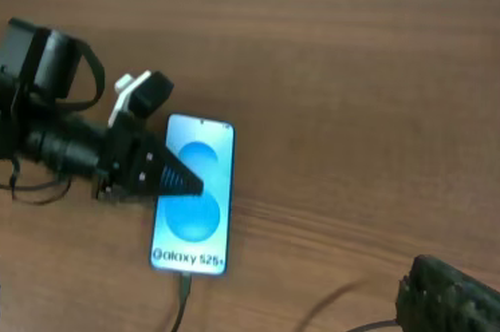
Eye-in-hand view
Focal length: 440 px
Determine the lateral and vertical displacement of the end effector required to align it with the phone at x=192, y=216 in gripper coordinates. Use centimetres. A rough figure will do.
1 cm to the left; 19 cm down
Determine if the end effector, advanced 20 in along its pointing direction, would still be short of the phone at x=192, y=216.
no
